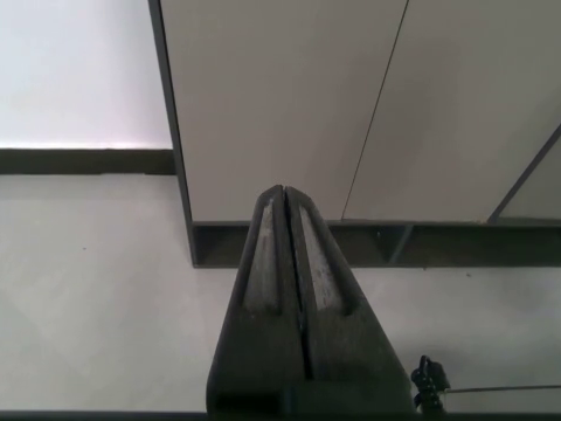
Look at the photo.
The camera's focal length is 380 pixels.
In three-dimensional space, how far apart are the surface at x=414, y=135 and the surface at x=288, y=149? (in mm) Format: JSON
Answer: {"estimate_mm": 123}
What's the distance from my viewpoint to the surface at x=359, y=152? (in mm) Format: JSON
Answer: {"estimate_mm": 396}
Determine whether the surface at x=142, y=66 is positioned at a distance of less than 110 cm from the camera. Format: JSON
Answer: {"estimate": true}
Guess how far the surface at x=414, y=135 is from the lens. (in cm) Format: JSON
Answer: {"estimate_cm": 38.2}
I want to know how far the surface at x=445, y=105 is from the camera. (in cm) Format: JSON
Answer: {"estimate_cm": 36.0}
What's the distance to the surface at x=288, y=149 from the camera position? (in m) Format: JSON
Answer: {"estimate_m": 0.382}
